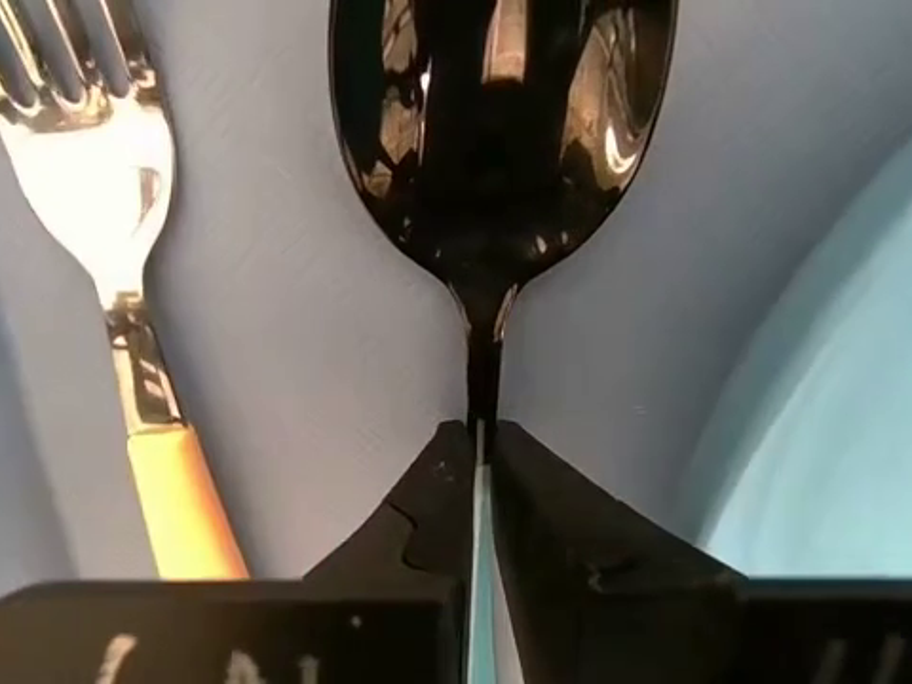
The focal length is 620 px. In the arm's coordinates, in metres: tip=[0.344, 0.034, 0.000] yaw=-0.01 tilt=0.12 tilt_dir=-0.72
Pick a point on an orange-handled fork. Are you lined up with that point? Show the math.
Orange-handled fork: at (113, 190)
Going straight down, the gripper lands at: (471, 440)
Error right in the image ≈ -0.055 m
Error up in the image ≈ 0.046 m
Image right, in the arm's axes = (cos(yaw), sin(yaw)) = (cos(-0.01), sin(-0.01)) = (1.000, -0.010)
Image up, in the arm's axes = (-sin(yaw), cos(yaw)) = (0.010, 1.000)
Move = error right * image right + error up * image up = -0.055 * (1.000, -0.010) + 0.046 * (0.010, 1.000) = (-0.055, 0.047) m
Target = tip + move = (0.344, 0.034) + (-0.055, 0.047) = (0.289, 0.081) m
Length of the move = sqrt((-0.055)^2 + 0.047^2) = 0.072 m
Lined up (within 0.02 m)? 0.072 >= 0.02, so no
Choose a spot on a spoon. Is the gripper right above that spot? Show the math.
Spoon: at (500, 133)
Going straight down, the gripper lands at: (471, 440)
Error right in the image ≈ 0.002 m
Error up in the image ≈ 0.054 m
Image right, in the arm's axes = (cos(yaw), sin(yaw)) = (cos(-0.01), sin(-0.01)) = (1.000, -0.010)
Image up, in the arm's axes = (-sin(yaw), cos(yaw)) = (0.010, 1.000)
Move = error right * image right + error up * image up = 0.002 * (1.000, -0.010) + 0.054 * (0.010, 1.000) = (0.003, 0.054) m
Target = tip + move = (0.344, 0.034) + (0.003, 0.054) = (0.347, 0.088) m
Length of the move = sqrt(0.003^2 + 0.054^2) = 0.054 m
Lined up (within 0.02 m)? 0.054 >= 0.02, so no
